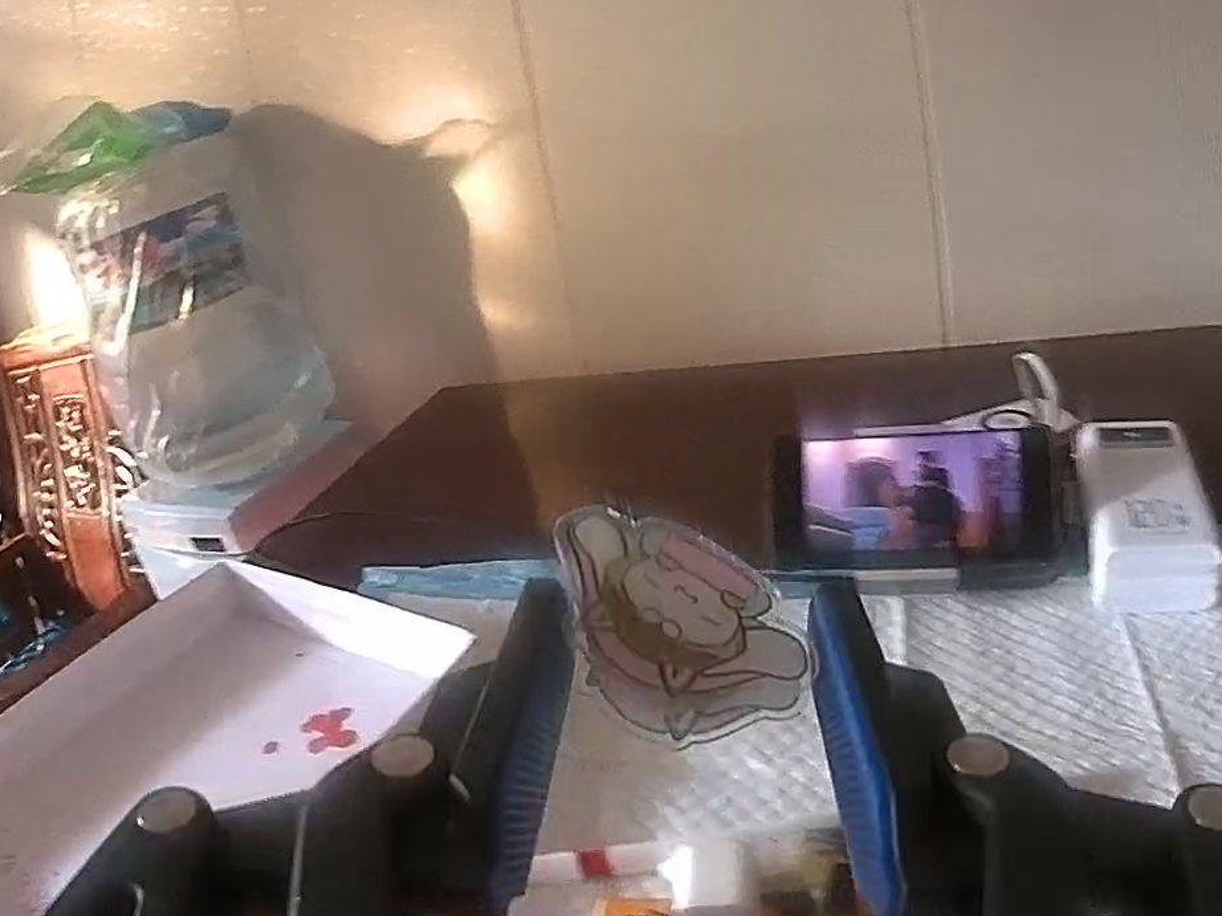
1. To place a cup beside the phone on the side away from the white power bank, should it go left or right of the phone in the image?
Left.
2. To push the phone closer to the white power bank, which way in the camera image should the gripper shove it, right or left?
Right.
